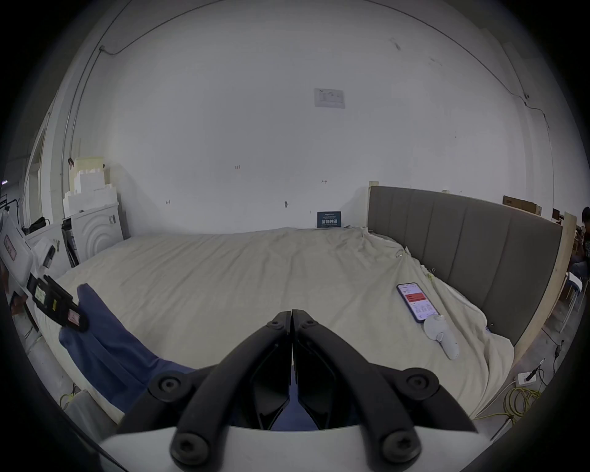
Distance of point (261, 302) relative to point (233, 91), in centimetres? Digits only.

139.1

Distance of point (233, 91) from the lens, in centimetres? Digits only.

94.5

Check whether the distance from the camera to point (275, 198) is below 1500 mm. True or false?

true

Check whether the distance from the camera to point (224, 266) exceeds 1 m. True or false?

false

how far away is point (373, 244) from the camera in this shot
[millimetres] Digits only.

815

